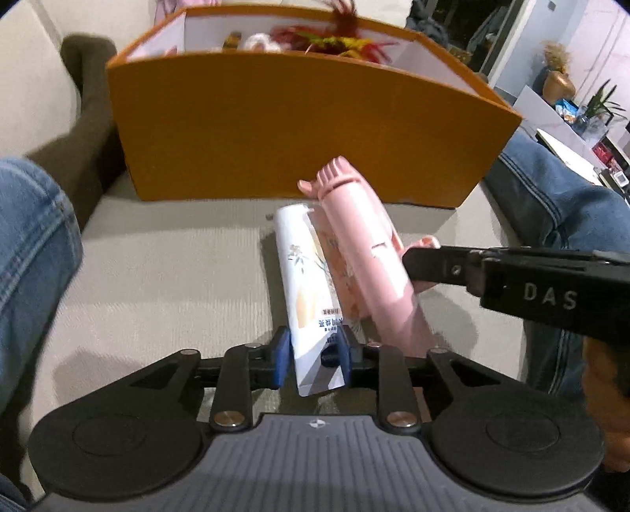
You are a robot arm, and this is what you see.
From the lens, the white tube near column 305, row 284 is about 16 centimetres away.
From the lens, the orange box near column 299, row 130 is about 17 centimetres away.
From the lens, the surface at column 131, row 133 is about 15 centimetres away.
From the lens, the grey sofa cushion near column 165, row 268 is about 18 centimetres away.
